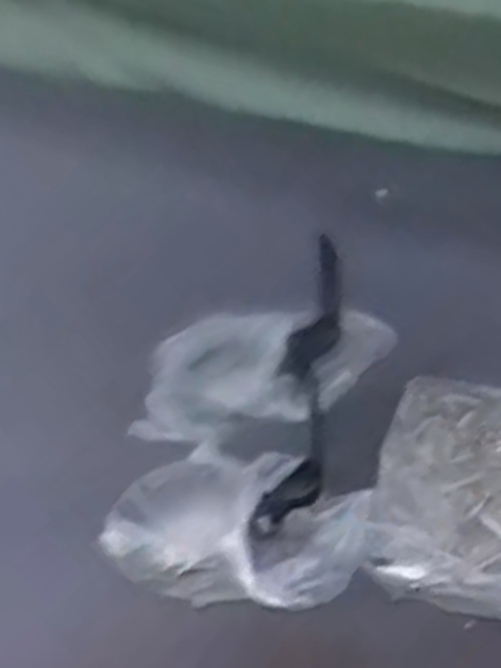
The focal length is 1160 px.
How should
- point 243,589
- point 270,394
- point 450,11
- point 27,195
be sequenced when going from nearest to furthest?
point 243,589
point 270,394
point 450,11
point 27,195

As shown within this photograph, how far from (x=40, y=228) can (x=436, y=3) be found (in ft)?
1.124

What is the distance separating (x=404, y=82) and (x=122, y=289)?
279mm

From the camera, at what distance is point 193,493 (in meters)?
0.574

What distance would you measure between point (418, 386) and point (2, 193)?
0.443m

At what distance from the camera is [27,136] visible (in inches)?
39.21

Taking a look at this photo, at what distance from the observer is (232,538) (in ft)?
1.786

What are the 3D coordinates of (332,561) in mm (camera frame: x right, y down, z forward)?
(39, 108, 540)

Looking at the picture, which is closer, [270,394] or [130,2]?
[270,394]

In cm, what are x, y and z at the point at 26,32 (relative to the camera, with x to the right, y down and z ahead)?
(-22.1, -29.5, 117.1)

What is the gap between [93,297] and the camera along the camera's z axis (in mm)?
896

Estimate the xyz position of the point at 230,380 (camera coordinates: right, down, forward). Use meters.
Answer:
(-0.011, 0.026, 0.643)

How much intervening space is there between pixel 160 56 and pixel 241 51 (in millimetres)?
103

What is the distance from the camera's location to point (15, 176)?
95.4 cm

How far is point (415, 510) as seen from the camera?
1.839ft

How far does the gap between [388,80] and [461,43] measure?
0.411 feet

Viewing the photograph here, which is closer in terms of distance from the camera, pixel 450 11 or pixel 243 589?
pixel 243 589

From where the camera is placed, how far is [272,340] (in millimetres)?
673

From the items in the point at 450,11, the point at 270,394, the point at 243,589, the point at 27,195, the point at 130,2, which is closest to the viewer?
the point at 243,589

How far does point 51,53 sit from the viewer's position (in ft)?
3.858

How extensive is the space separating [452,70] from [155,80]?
0.354 metres

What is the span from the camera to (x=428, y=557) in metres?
0.535

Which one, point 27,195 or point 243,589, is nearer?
point 243,589
